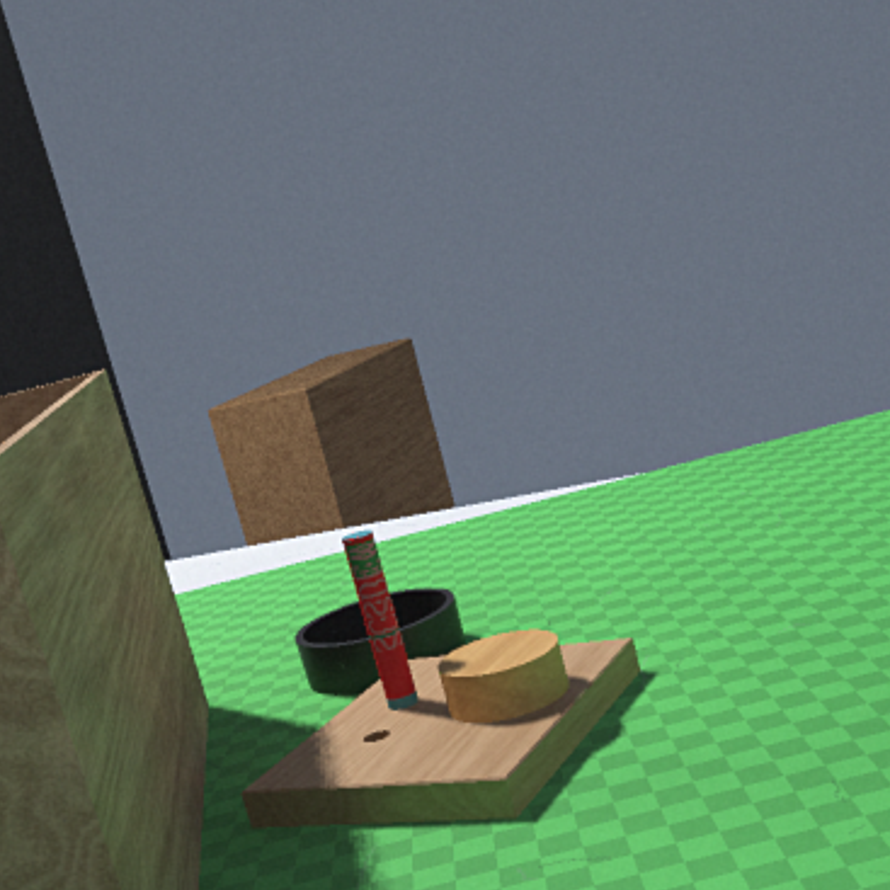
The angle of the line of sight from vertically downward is 81 deg.
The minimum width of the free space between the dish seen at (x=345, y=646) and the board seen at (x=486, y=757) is 0.9 centimeters.
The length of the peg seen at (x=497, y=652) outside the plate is 1.2 centimeters.
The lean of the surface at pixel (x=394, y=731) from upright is 87 deg.
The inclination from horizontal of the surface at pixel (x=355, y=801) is 90 deg.
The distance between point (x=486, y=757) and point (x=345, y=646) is 10.9 centimeters.
